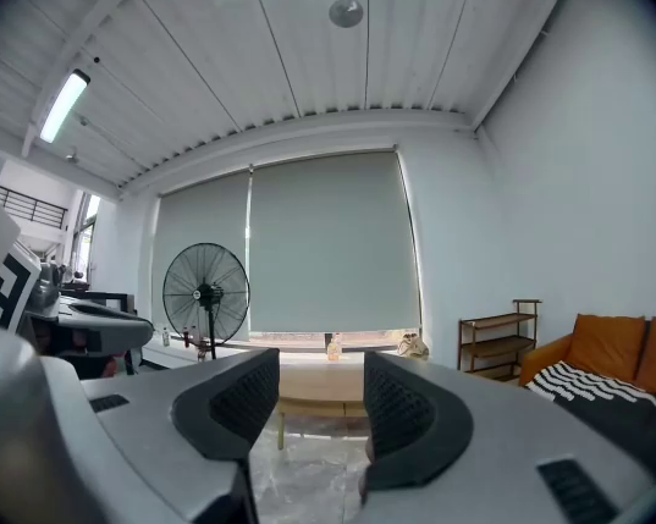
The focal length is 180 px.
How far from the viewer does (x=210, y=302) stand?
1.236 metres

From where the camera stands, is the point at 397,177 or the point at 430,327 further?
the point at 397,177

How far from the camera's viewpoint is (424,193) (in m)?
1.610

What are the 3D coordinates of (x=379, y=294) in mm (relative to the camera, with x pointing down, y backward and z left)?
(317, -1724, -494)

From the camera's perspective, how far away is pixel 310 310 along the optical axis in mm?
1772

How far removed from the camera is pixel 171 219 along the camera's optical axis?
213.0cm

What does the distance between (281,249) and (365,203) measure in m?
1.004

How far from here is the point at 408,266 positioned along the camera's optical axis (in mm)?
1728

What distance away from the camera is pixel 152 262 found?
2.088m

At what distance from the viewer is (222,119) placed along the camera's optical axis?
1557mm

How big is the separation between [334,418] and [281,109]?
2973mm

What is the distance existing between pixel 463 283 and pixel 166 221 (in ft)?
12.295

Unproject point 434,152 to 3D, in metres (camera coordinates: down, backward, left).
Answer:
(-1.176, -1.653, -1.147)

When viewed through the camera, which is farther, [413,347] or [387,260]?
[387,260]

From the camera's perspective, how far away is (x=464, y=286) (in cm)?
145.4

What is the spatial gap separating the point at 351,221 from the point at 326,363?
1371 mm

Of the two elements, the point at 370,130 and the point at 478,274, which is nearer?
the point at 478,274

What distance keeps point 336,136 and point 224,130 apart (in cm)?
133.7

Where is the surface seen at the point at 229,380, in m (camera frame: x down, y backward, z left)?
(0.050, -0.063, 0.041)

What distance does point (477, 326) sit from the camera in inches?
45.65

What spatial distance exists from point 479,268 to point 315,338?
5.793 feet
